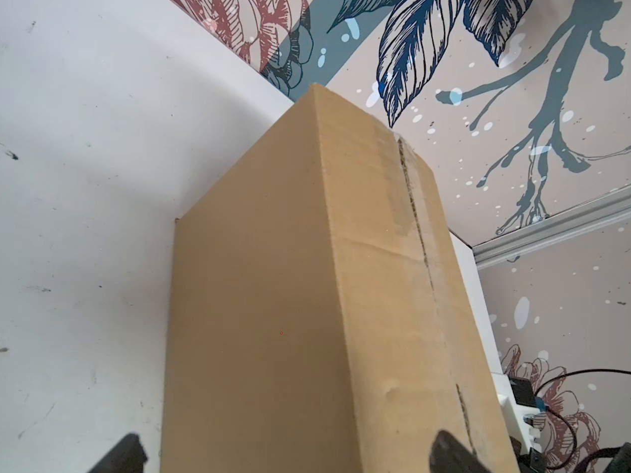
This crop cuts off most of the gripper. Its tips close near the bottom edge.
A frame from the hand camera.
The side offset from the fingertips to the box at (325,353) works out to 1.7cm to the right.
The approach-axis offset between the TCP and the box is 4.1cm.
